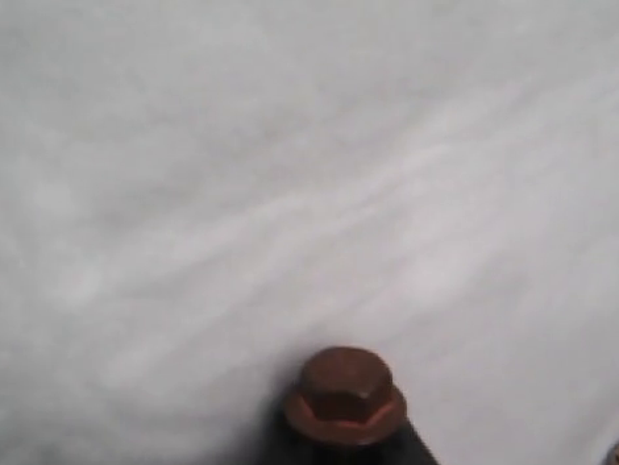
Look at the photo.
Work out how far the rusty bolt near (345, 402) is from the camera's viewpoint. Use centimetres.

Roughly 9.9 centimetres.

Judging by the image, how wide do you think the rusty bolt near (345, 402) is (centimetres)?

My estimate is 1.8 centimetres.

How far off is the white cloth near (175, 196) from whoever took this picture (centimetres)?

It's 9.1 centimetres away.

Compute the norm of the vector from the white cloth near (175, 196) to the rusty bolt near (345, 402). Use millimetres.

About 39 millimetres apart.

